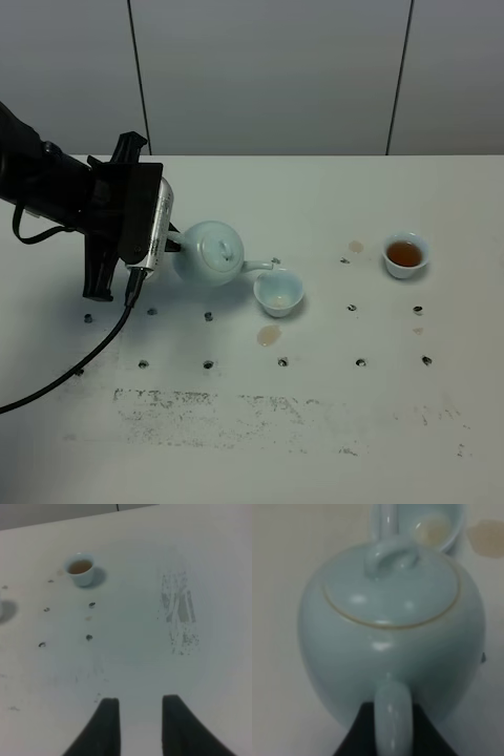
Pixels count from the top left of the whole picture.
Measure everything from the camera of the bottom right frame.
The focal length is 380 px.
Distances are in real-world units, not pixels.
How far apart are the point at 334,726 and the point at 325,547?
0.130m

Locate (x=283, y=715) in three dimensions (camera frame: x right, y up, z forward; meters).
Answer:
(-0.068, -0.062, 0.277)

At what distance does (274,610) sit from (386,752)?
0.738 ft

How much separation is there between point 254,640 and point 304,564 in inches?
2.79

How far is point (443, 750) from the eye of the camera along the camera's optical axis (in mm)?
90

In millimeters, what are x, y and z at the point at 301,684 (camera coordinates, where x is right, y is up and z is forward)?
(-55, -39, 274)

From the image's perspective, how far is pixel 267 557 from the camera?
30.5 centimetres

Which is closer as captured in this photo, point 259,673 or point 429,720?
point 429,720

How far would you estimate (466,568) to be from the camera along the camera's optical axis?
9.35 inches

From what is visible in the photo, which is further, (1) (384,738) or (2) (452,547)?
(2) (452,547)

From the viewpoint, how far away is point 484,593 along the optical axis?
23.0 centimetres

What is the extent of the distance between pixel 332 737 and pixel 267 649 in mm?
86

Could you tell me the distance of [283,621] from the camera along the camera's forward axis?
289mm

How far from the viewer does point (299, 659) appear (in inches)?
10.94

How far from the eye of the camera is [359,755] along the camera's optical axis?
89mm

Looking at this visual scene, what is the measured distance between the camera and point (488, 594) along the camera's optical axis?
230 millimetres

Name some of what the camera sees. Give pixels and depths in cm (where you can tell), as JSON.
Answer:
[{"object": "cup", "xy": [426, 509], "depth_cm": 23.5}, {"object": "teapot", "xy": [392, 609]}]

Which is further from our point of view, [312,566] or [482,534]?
[312,566]
